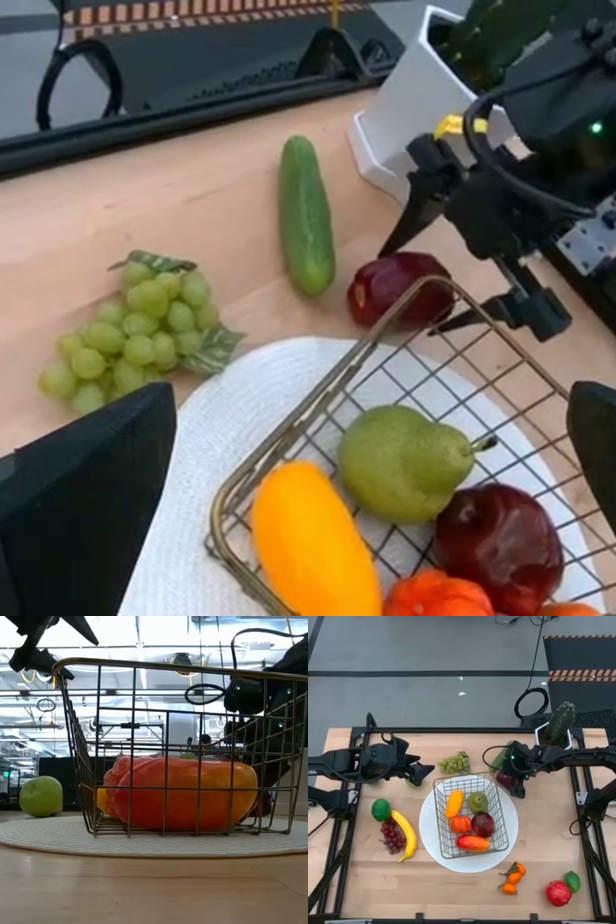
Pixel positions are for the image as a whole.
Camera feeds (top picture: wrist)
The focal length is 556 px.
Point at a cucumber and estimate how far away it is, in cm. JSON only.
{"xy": [307, 216], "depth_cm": 46.0}
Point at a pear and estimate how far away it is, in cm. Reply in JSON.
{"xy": [401, 462], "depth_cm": 34.4}
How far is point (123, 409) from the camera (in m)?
0.091
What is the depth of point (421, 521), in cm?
35.7
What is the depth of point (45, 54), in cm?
158.5
